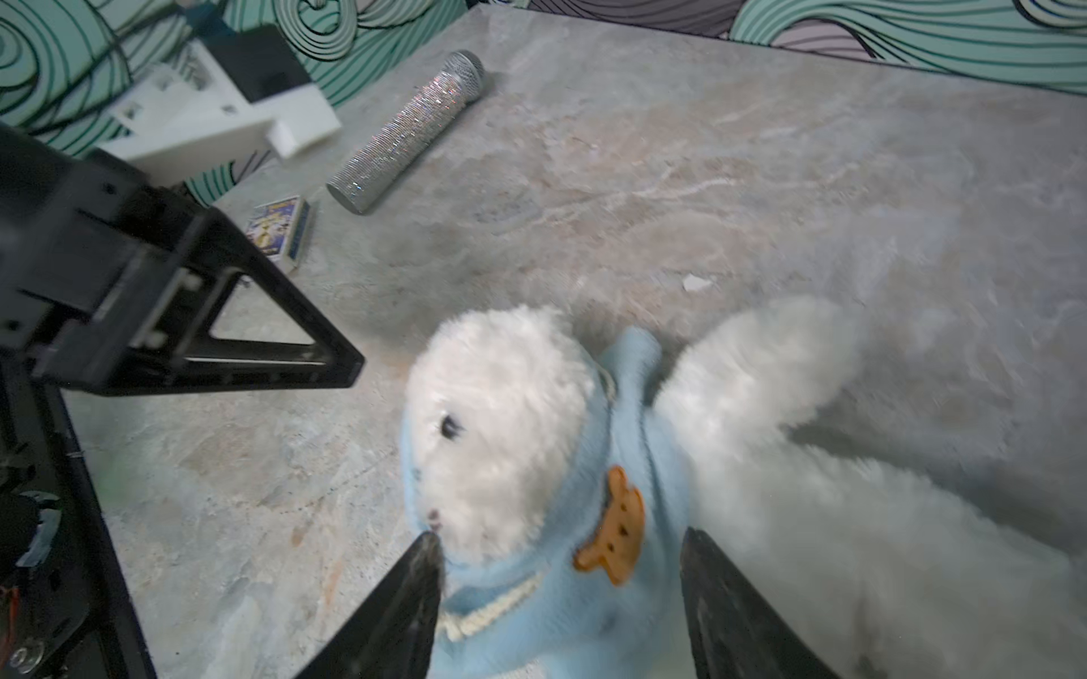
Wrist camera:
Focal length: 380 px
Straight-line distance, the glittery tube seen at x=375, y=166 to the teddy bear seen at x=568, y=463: 15 inches.
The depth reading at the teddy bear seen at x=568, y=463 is 6 inches.
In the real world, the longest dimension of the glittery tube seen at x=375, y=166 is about 9 inches.
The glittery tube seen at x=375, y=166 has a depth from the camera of 16 inches.
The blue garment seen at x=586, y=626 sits 5 inches from the camera.
